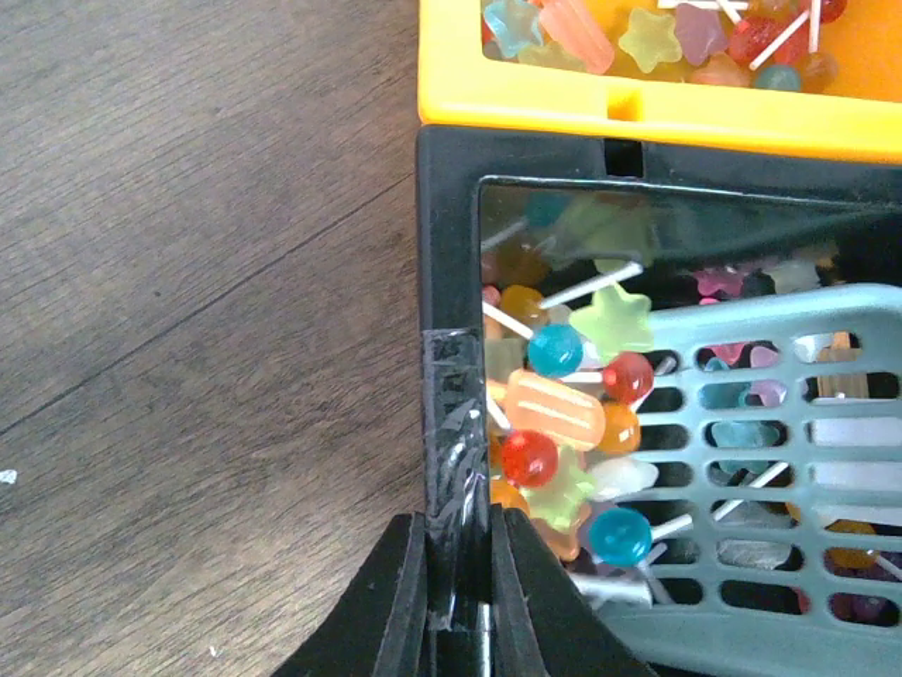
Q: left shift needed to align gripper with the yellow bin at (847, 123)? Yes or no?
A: no
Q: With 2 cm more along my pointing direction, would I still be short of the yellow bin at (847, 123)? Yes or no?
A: yes
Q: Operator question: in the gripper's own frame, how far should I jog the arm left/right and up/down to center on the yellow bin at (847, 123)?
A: 7.1 cm right / 6.6 cm up
